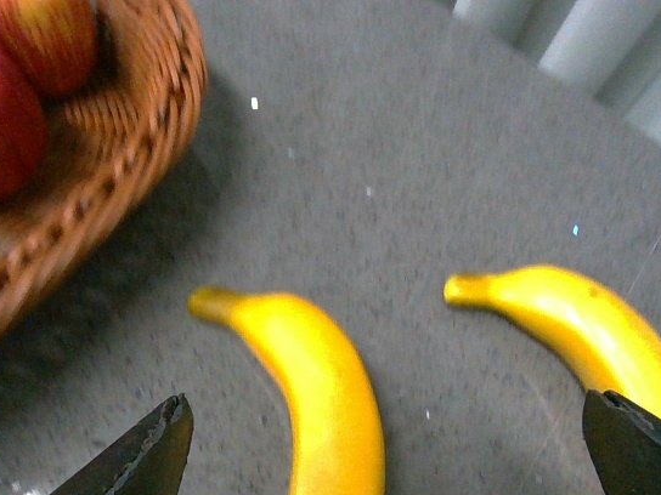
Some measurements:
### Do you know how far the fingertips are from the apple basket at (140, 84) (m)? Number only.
0.219

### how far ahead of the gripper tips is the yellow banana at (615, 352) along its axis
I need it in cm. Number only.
9.7

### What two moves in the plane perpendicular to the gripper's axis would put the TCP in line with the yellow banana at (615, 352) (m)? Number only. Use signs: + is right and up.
0.117, -0.058

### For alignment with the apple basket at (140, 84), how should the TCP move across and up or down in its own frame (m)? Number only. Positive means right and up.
-0.106, 0.041

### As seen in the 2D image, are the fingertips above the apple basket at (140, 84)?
no

